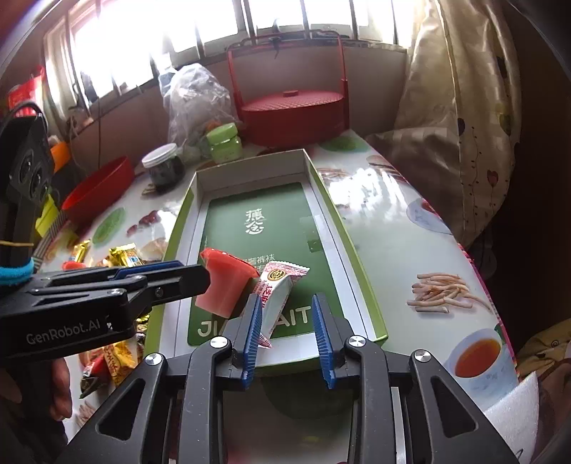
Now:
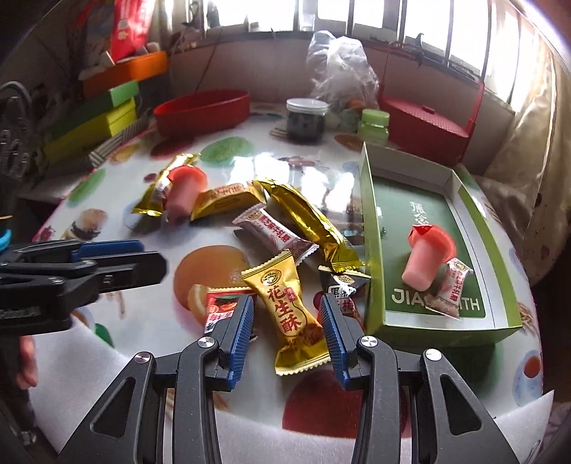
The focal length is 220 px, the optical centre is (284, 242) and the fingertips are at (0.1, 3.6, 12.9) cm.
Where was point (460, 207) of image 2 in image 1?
[316, 189]
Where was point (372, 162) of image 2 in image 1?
[206, 187]
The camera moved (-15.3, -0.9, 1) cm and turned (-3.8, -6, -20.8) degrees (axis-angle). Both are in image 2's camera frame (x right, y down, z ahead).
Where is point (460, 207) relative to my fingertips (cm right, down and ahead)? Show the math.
Same point in image 1: (316, 189)
Lens distortion: too large to triangulate
Estimated depth ≈ 22.1 cm
Right of the camera ≈ 23.4 cm
Down from the camera ≈ -4.7 cm
From the fingertips = (right, down, depth) - fingertips = (23.4, -4.7, 22.1) - (0.1, 3.6, 12.9) = (23.3, -8.3, 9.2) cm
Between the fingers? no
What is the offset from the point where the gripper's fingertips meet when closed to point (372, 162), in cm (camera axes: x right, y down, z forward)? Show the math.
Same point in image 1: (206, 187)
Lens distortion: too large to triangulate
Estimated depth ≈ 27.4 cm
Right of the camera ≈ 12.2 cm
Down from the camera ≈ -11.2 cm
From the fingertips = (right, down, depth) - fingertips = (12.2, -11.2, 27.4) - (0.1, 3.6, 12.9) = (12.1, -14.8, 14.5) cm
Between the fingers? no
